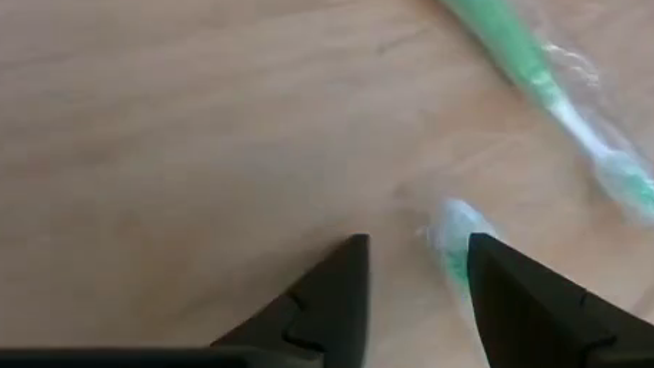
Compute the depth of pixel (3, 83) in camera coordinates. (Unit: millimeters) 77mm
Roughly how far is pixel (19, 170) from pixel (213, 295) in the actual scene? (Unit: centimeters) 4.0cm
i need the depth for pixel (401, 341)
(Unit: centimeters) 12.1cm
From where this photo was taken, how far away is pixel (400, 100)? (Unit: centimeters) 11.5cm
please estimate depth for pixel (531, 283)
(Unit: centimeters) 7.5cm
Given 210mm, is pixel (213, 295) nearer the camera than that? Yep
